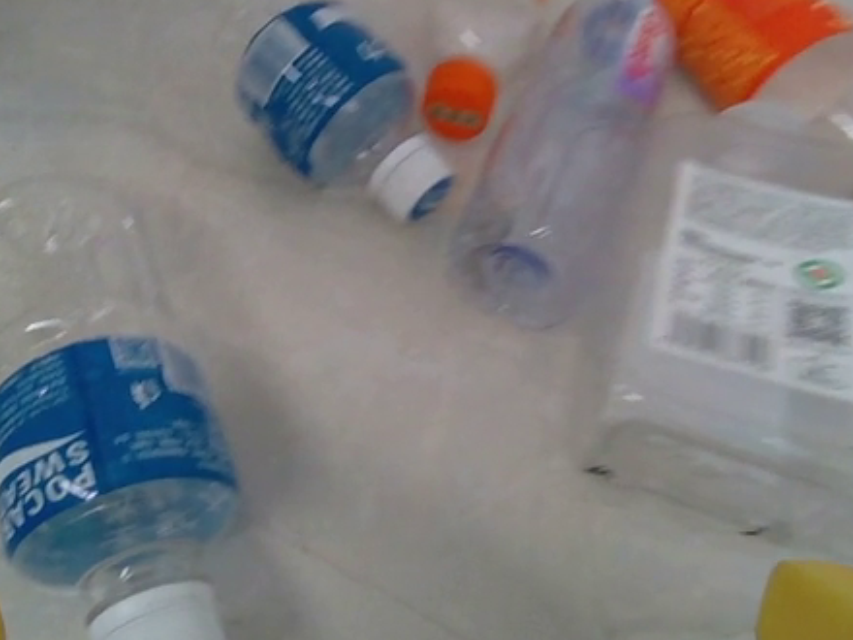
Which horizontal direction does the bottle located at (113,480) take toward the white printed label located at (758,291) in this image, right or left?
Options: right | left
right
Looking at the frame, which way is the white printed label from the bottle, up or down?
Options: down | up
up
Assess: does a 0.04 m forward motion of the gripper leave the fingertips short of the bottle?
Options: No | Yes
Yes
